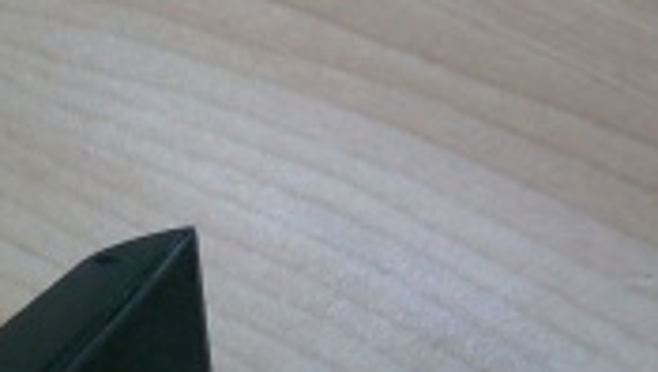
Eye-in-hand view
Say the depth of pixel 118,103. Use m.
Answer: It's about 0.158m away.
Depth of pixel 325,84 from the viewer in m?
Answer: About 0.149m.
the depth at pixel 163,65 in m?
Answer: Its depth is about 0.160m.
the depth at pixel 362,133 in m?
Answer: Its depth is about 0.143m.
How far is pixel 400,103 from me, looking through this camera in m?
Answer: Somewhere near 0.144m.
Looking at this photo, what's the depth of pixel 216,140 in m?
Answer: Roughly 0.149m from the viewpoint.
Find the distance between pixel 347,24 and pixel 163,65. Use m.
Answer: About 0.035m.
